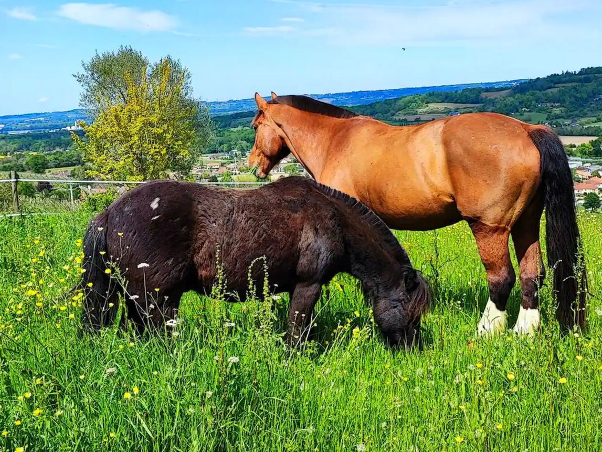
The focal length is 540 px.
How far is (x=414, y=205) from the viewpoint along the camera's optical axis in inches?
211

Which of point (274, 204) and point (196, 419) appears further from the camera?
point (274, 204)

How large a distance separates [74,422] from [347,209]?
8.83 feet

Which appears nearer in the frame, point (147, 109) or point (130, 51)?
point (147, 109)

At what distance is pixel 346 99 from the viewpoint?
32.5 m

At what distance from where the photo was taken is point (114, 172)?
1446 inches

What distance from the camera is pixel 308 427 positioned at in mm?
2909

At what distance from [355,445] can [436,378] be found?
1139 mm

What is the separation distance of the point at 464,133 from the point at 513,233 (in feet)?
3.50

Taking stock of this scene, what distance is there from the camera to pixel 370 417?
3166mm

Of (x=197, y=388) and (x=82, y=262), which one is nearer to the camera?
(x=197, y=388)

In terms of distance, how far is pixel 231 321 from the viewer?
423 cm

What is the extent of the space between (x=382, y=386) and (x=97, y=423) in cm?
190

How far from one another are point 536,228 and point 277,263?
261 centimetres

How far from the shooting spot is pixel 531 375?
12.0 feet

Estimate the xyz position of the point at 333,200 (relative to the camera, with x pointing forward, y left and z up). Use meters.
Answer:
(4.54, -0.27, 0.21)

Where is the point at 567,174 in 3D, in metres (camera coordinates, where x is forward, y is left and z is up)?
(4.76, -2.31, 0.45)

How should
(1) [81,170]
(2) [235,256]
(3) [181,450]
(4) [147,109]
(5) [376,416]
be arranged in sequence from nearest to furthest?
(3) [181,450]
(5) [376,416]
(2) [235,256]
(4) [147,109]
(1) [81,170]

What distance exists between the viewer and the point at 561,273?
192 inches

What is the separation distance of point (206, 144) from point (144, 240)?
2335 inches

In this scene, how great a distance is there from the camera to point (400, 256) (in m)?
4.58

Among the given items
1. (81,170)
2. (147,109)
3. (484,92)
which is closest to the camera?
(147,109)

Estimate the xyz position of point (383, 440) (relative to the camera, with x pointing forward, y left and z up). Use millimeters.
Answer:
(2982, -450, -1169)
